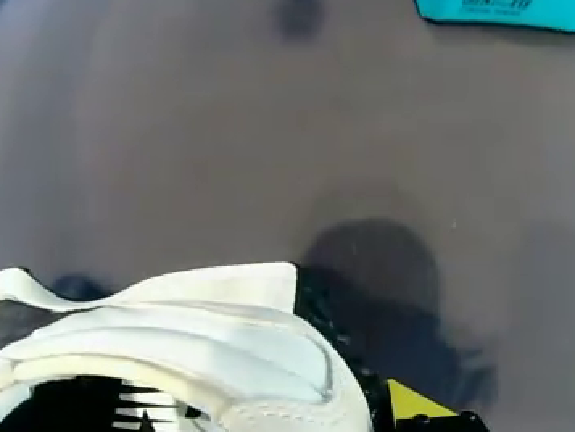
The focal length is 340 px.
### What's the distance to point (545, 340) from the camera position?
Depth: 0.131 m.

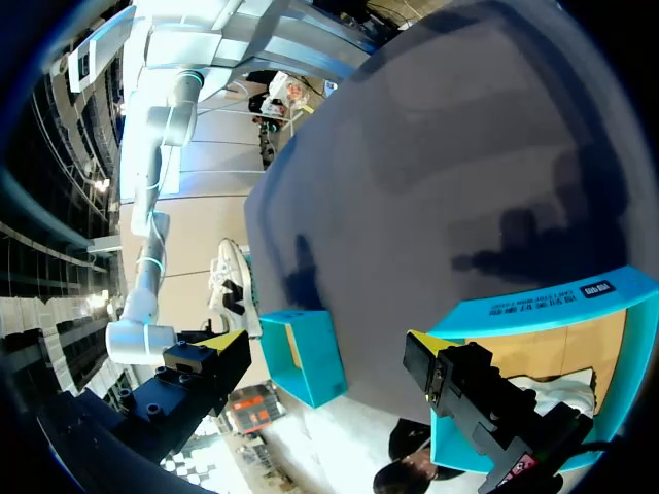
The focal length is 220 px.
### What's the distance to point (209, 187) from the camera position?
Depth: 2.127 m.

